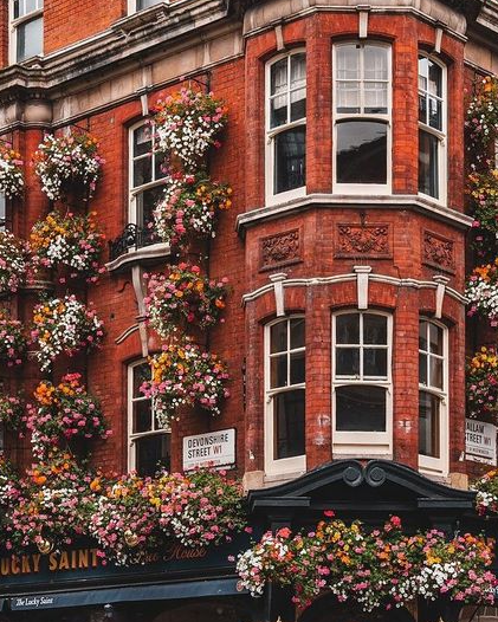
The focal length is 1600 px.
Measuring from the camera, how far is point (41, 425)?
81.0ft

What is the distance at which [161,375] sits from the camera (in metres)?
22.9

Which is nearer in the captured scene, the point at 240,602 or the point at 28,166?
the point at 240,602

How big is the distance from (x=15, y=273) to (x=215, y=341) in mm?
4155

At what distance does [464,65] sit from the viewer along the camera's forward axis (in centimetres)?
2378

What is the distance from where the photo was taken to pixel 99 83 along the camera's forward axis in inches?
1035

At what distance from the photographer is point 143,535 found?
22416 mm

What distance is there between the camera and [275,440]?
2185 centimetres

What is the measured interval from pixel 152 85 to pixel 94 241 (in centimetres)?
261

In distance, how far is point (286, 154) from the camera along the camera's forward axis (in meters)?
22.6

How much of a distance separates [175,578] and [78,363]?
4576 mm

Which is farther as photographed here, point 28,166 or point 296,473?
point 28,166

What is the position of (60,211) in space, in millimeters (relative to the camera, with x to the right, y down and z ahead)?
(-3064, -1626, 26197)

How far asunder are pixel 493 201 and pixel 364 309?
2.99 meters

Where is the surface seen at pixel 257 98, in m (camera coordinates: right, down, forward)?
(0.12, -3.01, 22.91)

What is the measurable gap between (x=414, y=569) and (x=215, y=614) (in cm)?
359

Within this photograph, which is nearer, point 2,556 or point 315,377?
point 315,377

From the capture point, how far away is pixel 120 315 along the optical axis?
25.1m

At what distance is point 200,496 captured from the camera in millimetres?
21549

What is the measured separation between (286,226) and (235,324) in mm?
1825

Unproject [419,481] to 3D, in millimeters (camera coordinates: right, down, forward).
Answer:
(2210, 2216, 20708)
